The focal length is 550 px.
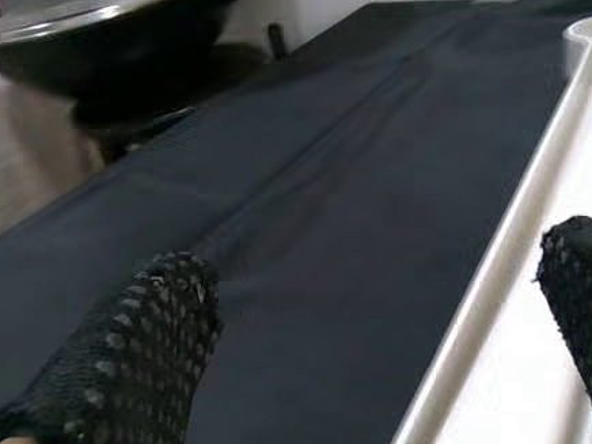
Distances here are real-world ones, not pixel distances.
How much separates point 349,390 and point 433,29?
0.413 metres

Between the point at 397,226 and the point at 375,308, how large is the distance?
5.8 centimetres

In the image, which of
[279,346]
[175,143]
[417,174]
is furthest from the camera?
[175,143]

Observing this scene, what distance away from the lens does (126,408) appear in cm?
6.6

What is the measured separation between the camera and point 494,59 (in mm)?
417

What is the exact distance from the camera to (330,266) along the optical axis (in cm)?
25.4

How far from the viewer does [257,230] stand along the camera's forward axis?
0.295 meters

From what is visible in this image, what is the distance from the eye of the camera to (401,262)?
0.245 metres

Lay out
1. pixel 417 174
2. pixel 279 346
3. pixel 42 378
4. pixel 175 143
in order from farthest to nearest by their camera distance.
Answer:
pixel 175 143 > pixel 417 174 > pixel 279 346 > pixel 42 378

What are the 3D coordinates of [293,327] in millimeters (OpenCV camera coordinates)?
(0, 44, 226)

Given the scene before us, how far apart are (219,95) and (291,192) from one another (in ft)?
0.658

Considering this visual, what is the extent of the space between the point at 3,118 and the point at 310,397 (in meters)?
0.853

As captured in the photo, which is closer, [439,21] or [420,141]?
[420,141]

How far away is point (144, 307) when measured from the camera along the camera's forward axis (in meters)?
0.077

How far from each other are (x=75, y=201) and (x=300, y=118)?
0.541ft

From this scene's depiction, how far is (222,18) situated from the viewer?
0.735 metres

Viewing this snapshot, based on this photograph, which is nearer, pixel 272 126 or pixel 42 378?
pixel 42 378

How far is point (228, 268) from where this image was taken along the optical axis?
0.272 m

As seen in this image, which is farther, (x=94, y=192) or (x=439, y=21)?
(x=439, y=21)

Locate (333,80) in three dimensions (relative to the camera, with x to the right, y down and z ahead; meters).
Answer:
(0.032, -0.115, 0.456)

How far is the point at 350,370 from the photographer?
0.200 metres

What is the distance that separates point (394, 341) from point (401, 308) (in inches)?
0.71

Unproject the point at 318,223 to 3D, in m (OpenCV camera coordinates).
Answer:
(0.012, 0.001, 0.287)
